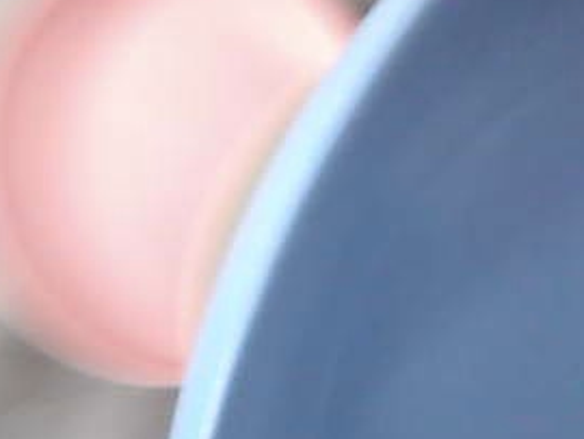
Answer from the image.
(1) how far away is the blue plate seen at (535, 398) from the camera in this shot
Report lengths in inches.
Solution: 6.6 in
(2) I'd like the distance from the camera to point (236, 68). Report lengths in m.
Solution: 0.468 m
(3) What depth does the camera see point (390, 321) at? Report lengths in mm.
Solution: 144 mm
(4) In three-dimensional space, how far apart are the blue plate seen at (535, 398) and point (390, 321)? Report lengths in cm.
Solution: 3.9 cm
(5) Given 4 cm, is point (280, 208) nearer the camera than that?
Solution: No
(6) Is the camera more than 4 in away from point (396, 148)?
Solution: Yes
